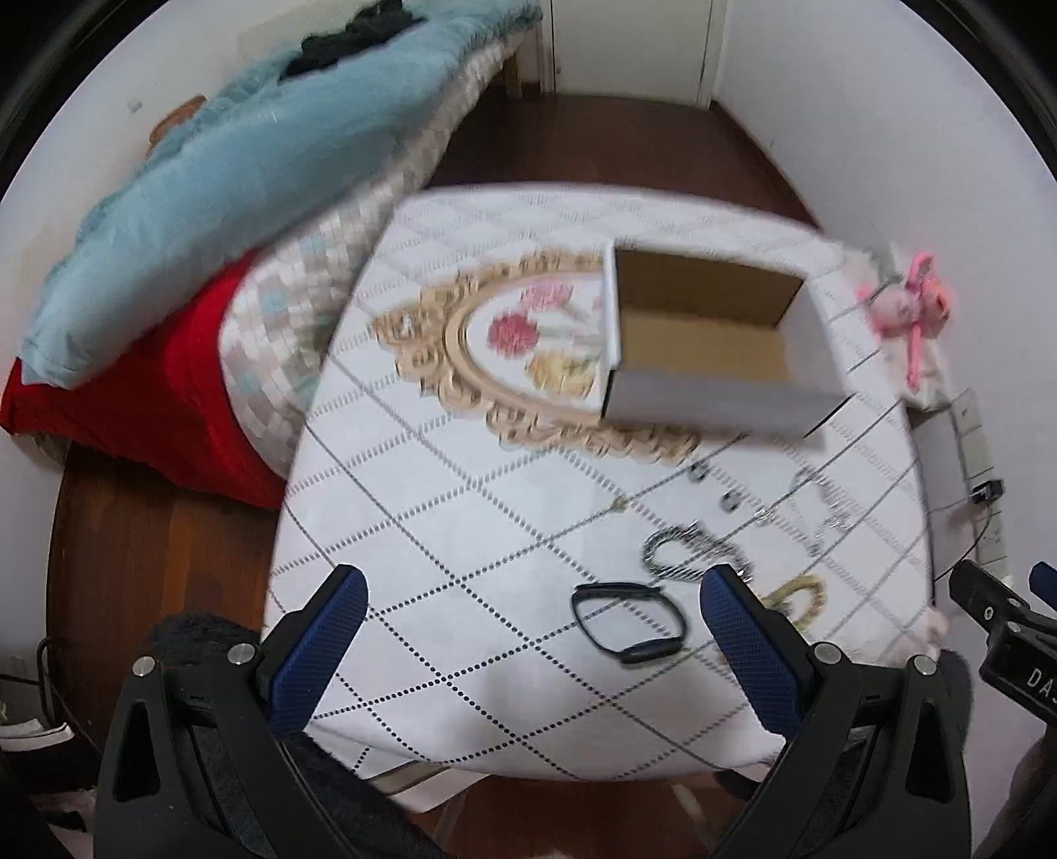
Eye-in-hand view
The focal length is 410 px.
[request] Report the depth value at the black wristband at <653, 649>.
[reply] The camera sees the black wristband at <653, 649> at a depth of 20.8 cm.
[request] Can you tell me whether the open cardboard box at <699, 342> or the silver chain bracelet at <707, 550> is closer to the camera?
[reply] Of the open cardboard box at <699, 342> and the silver chain bracelet at <707, 550>, the shallower in depth is the silver chain bracelet.
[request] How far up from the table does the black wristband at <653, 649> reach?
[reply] The black wristband at <653, 649> stands 2.2 cm high.
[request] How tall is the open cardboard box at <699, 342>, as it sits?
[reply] As it sits, the open cardboard box at <699, 342> is 6.9 cm tall.
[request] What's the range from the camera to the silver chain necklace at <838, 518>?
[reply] The camera is separated from the silver chain necklace at <838, 518> by 24.8 cm.
